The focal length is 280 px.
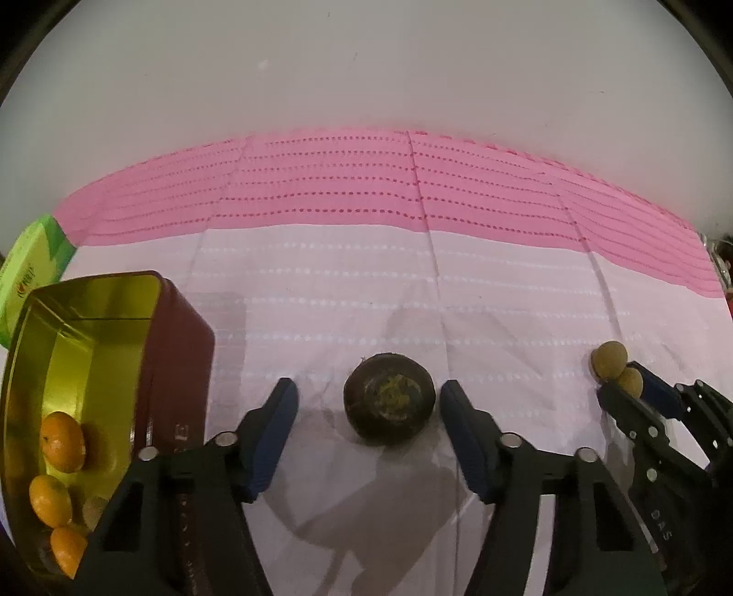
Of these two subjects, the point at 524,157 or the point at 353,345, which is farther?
the point at 524,157

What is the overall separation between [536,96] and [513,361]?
269 millimetres

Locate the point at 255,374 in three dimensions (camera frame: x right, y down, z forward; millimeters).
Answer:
(-55, 31, 127)

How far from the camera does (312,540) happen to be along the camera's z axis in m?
0.090

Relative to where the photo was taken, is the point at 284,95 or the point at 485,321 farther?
the point at 284,95

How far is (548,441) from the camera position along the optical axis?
11.3 centimetres

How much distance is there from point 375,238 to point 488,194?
4.33 inches

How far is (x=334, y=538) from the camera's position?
91mm

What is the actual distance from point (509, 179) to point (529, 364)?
175 mm

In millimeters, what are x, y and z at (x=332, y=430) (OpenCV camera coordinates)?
(-15, 53, 116)

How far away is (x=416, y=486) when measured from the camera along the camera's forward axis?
4.15 inches

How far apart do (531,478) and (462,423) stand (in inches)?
1.36

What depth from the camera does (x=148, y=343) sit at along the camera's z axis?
8.0cm

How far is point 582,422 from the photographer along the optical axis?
0.384ft

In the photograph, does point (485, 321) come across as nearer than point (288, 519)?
No

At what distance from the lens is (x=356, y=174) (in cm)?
20.2

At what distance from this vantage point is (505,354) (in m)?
0.137
